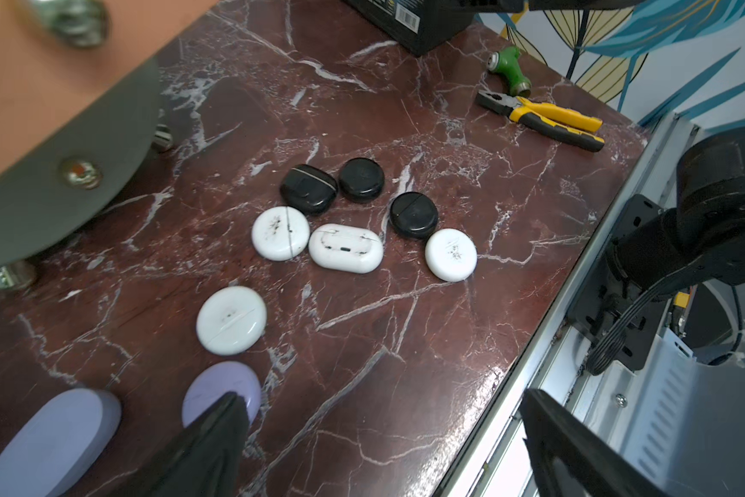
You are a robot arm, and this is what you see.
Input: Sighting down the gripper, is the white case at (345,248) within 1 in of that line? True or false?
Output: False
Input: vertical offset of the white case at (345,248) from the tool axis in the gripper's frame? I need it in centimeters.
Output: Down: 3.5 cm
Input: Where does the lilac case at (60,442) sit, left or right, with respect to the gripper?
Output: Left
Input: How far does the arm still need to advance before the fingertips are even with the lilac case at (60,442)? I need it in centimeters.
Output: 4.0 cm
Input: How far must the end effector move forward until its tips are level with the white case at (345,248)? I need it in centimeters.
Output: 16.3 cm
